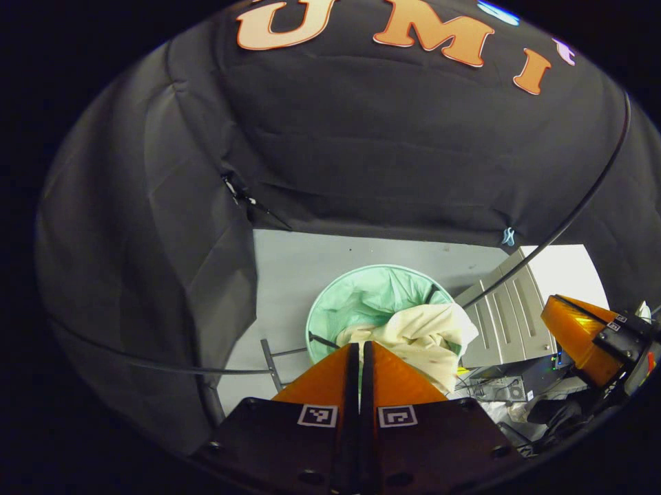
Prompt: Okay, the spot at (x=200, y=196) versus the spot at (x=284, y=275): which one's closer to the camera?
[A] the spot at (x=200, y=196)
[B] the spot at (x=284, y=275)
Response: A

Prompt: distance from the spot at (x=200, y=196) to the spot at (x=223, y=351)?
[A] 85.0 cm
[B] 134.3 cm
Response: A

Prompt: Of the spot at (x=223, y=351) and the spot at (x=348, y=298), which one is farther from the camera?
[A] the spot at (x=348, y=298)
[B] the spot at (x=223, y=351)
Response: B

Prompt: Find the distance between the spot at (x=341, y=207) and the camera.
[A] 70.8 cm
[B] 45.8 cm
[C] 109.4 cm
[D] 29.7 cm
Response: C

